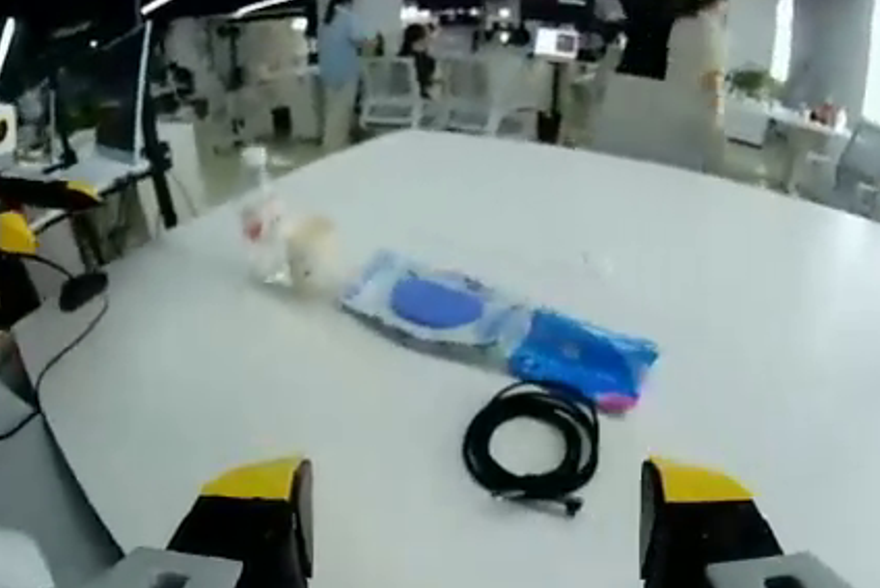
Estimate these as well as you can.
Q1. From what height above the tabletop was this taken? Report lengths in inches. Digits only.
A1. 11.5

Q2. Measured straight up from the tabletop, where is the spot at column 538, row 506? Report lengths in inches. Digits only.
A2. 0.0

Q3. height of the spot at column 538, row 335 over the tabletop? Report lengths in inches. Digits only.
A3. 0.9

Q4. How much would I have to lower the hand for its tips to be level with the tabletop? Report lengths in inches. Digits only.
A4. 7.1

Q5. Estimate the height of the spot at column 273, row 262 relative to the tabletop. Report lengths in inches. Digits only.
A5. 1.2

